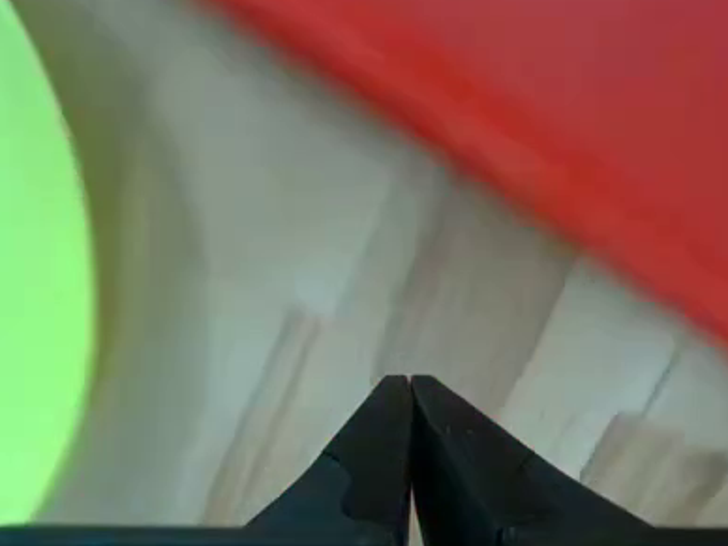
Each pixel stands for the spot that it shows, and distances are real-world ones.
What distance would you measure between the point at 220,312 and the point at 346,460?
0.369ft

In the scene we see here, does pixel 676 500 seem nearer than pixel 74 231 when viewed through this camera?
No

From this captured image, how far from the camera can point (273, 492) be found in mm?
192

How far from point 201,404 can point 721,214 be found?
0.520ft

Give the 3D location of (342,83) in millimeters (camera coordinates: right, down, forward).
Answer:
(-6, -48, 155)

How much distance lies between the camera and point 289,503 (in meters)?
0.06

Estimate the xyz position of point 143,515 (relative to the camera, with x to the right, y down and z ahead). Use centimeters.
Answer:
(-7.1, 7.8, 19.2)

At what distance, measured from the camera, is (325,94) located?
16.0cm

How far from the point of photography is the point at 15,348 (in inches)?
6.95

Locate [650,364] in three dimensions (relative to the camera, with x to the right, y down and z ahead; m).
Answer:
(0.089, 0.029, 0.188)

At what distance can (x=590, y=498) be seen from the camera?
6.3 cm

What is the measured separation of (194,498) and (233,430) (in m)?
0.03

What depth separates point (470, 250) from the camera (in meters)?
0.17

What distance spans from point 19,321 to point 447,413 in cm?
14.3

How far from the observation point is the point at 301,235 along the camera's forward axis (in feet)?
0.56

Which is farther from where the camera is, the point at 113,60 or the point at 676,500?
the point at 676,500

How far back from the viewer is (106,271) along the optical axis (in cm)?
17.0

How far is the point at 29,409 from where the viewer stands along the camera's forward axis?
0.18 m

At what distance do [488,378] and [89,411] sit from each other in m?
0.12

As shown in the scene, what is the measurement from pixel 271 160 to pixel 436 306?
0.205 feet
